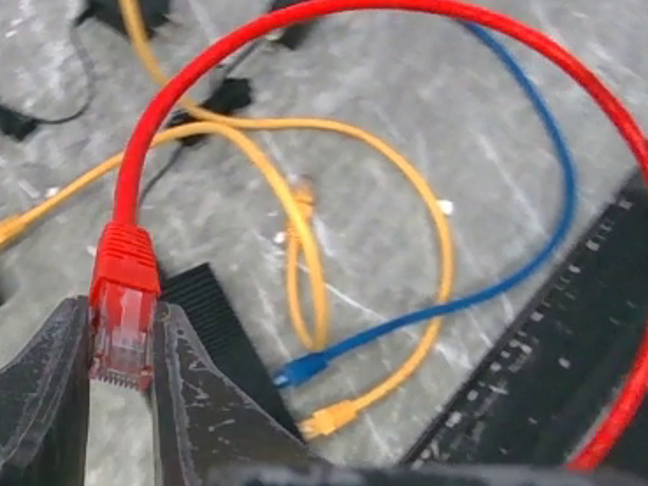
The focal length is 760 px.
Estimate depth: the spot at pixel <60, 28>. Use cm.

48.6 cm

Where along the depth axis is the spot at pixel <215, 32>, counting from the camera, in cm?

51.0 cm

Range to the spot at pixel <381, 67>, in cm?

52.6 cm

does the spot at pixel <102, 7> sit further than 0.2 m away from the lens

yes

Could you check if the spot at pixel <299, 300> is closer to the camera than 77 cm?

yes

